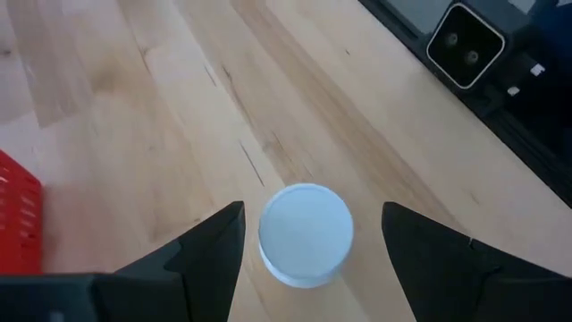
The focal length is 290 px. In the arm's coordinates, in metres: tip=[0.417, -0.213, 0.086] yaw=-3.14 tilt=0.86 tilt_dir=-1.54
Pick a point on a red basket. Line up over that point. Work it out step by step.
Red basket: pixel (21, 187)
Where the gripper would land: (315, 214)
Gap right in the picture ~ -0.171 m
Gap up in the picture ~ 0.033 m
Picture right, in the arm's axes = (cos(yaw), sin(yaw)) = (cos(-3.14), sin(-3.14)) = (-1.000, -0.002)
Picture up, in the arm's axes = (-sin(yaw), cos(yaw)) = (0.002, -1.000)
Move = gap right * picture right + gap up * picture up = -0.171 * (-1.000, -0.002) + 0.033 * (0.002, -1.000) = (0.171, -0.033) m
New position = tip + move = (0.417, -0.213) + (0.171, -0.033) = (0.588, -0.246) m
Distance to move = sqrt(0.171**2 + (-0.033)**2) = 0.174 m
Lined up before the move (within 0.02 m)? 0.174 >= 0.02, so no
